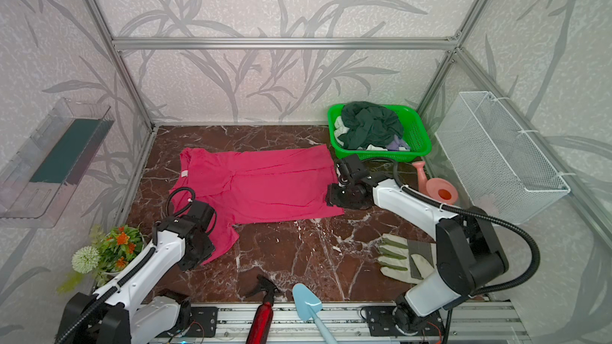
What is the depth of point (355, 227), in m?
0.932
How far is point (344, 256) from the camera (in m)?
0.869
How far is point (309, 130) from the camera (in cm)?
123.0
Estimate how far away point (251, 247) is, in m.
0.886
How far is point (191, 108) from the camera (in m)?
1.219
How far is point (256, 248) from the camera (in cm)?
88.9
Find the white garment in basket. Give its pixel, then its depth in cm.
(340, 129), 118.6 cm
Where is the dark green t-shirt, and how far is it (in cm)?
(369, 123), 106.5 cm
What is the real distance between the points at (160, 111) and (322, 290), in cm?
96.0
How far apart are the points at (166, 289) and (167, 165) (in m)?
0.521
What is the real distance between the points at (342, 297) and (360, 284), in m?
0.070
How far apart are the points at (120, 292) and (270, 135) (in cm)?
85.5
